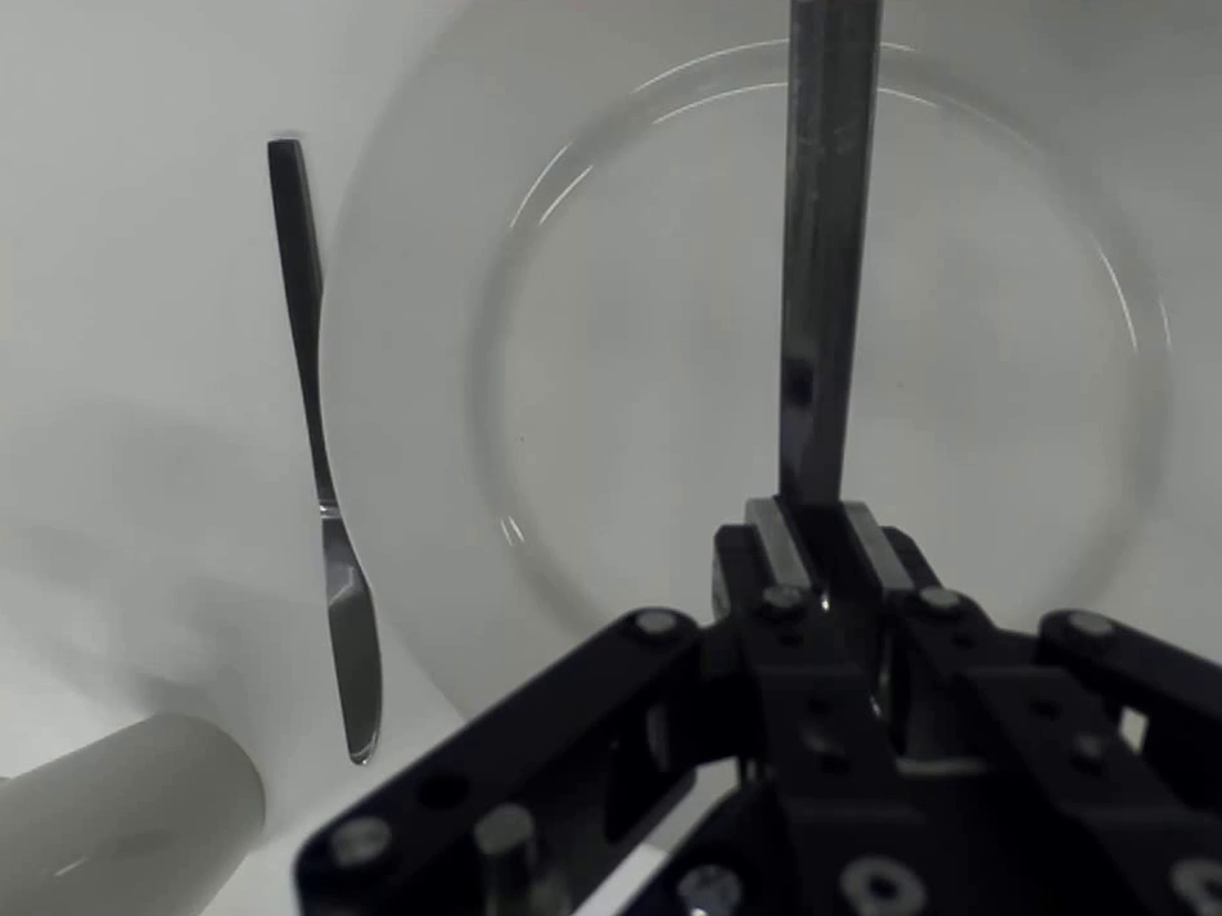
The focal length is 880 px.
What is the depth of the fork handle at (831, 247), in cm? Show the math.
Real span: about 1.4 cm
Edges: (784, 244), (863, 250)
Apparent span = sqrt((863 - 784)^2 + (250 - 244)^2) = 79 px
Distance = focal length * real span / apparent span = 880 * 1.4 / 79 = 15.6 cm
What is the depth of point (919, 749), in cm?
11.8
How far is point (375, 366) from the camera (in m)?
0.246
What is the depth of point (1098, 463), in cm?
21.6
